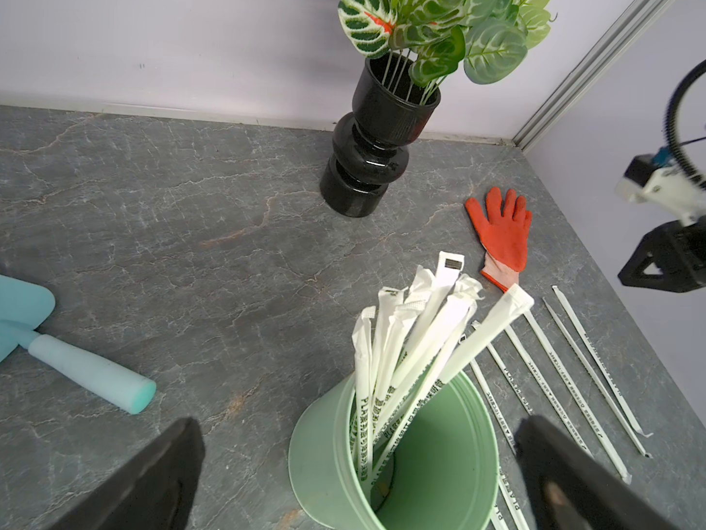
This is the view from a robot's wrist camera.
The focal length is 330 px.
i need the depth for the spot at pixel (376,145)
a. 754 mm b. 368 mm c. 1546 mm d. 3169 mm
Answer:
b.
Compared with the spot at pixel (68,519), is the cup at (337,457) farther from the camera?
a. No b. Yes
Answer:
b.
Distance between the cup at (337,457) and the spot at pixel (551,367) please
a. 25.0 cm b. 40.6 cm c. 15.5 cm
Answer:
b.
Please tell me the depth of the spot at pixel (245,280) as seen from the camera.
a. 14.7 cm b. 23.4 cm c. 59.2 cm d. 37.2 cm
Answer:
d.
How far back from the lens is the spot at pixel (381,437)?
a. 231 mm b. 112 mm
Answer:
a.
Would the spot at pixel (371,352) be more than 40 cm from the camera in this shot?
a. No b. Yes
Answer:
a.
